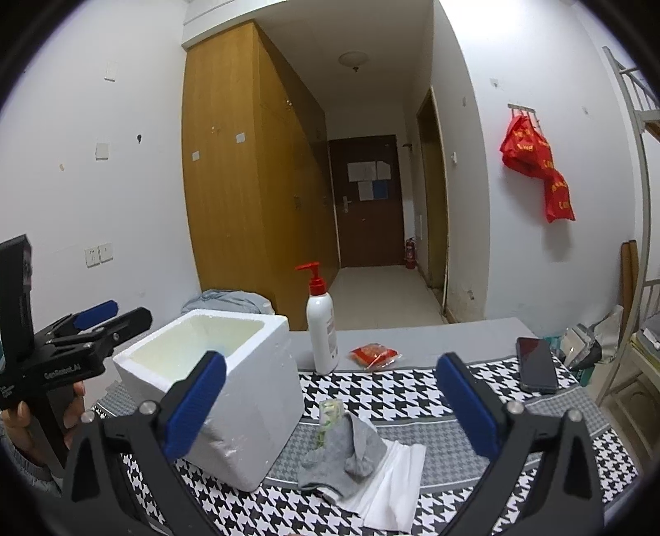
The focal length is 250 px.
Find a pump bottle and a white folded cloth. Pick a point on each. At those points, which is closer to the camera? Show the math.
Pump bottle: pixel (322, 326), depth ~ 41.3 cm
White folded cloth: pixel (396, 478), depth ~ 21.0 cm
Compare the depths: 21.0 < 41.3
Closer to the camera: white folded cloth
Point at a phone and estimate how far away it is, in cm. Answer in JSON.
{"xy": [536, 365], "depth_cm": 32.2}
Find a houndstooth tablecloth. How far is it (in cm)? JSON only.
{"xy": [413, 392], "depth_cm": 36.2}
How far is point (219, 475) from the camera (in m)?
0.210
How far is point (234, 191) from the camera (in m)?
1.415
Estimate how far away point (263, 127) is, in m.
1.383
